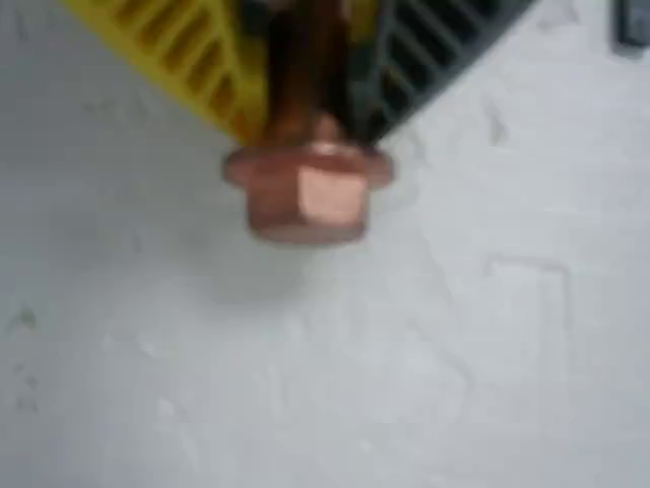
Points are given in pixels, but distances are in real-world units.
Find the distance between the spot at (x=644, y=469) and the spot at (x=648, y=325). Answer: About 3.7 centimeters
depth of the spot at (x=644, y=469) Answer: About 11.9 centimeters
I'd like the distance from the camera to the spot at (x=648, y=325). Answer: About 12.4 centimeters
